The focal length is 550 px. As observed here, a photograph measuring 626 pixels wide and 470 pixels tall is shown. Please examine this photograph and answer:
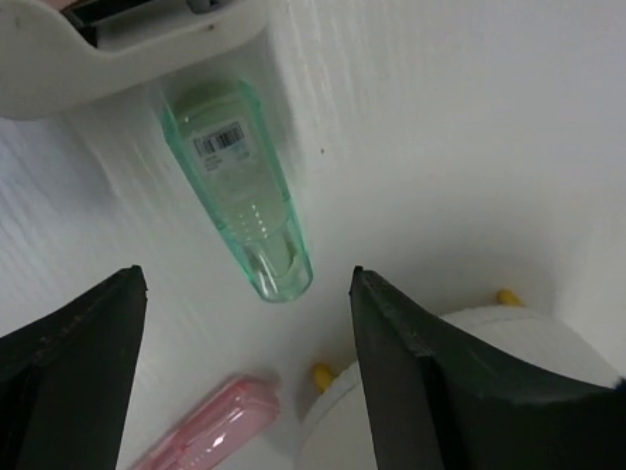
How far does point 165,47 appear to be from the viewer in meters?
0.115

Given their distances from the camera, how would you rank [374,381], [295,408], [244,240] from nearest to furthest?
[374,381]
[244,240]
[295,408]

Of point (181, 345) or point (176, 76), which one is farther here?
point (181, 345)

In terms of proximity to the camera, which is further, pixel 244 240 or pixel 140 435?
pixel 140 435

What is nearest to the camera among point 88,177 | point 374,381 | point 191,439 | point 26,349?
point 26,349

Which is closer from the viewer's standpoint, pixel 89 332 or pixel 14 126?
pixel 89 332

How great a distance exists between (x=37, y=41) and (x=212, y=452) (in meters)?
0.192

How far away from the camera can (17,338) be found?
93 millimetres

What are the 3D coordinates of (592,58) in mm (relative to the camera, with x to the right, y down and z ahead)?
(95, -60, 192)

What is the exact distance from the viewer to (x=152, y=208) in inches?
6.61

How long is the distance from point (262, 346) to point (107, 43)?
146 mm

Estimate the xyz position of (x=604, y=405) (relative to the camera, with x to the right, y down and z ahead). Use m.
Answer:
(0.022, 0.013, 0.044)

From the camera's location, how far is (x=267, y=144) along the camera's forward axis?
6.25 inches

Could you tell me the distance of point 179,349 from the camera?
0.692 ft

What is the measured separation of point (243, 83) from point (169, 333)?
3.98 inches

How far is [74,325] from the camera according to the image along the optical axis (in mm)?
100

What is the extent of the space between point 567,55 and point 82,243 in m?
0.169

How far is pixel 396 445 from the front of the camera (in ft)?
0.343

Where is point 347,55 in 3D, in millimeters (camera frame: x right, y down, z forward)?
(10, -52, 159)

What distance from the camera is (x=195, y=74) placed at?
0.145 m

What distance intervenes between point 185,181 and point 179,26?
0.060 metres

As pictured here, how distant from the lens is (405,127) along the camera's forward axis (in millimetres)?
183

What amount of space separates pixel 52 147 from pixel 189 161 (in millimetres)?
37
